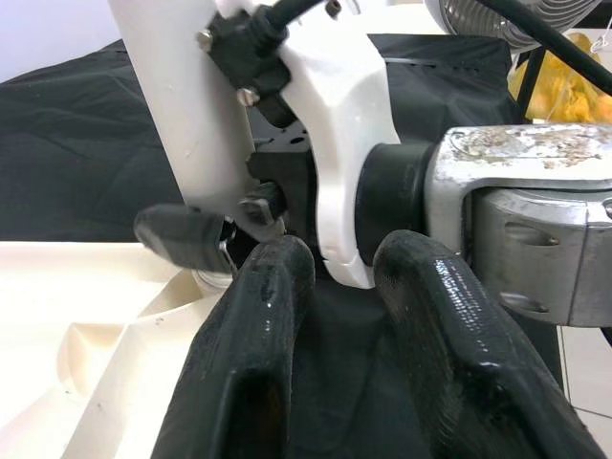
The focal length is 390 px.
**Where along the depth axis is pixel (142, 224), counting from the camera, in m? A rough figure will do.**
I'd estimate 0.17 m.

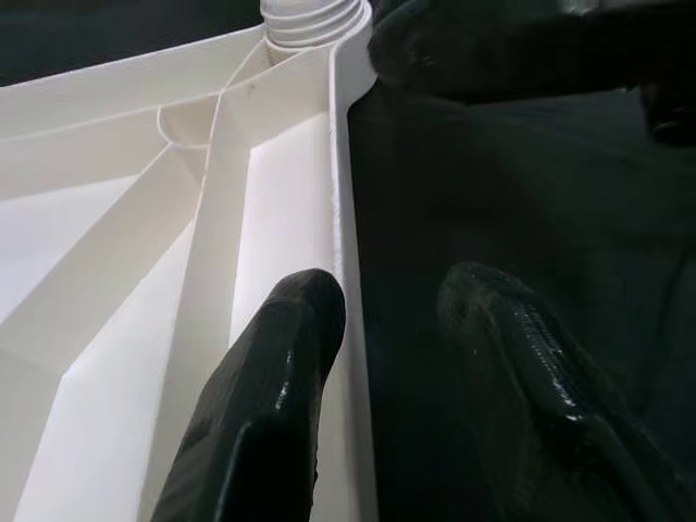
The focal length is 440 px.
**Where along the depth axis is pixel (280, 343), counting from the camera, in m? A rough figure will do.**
I'd estimate 0.07 m.

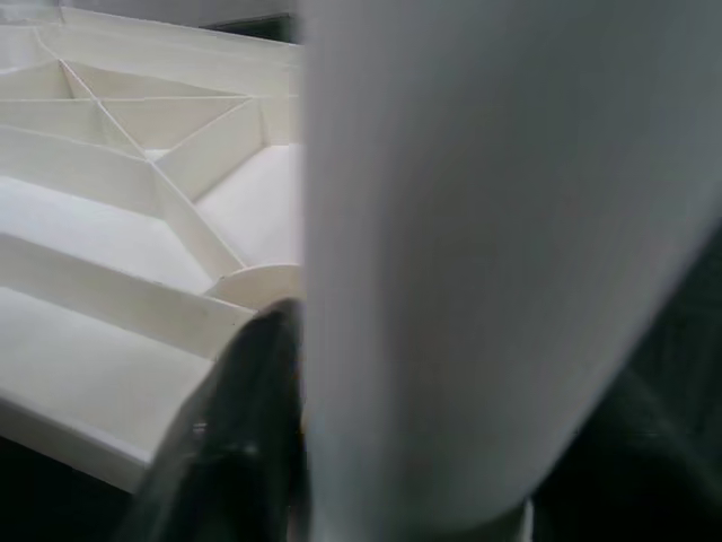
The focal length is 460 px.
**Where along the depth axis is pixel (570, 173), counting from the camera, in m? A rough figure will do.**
I'd estimate 0.05 m.

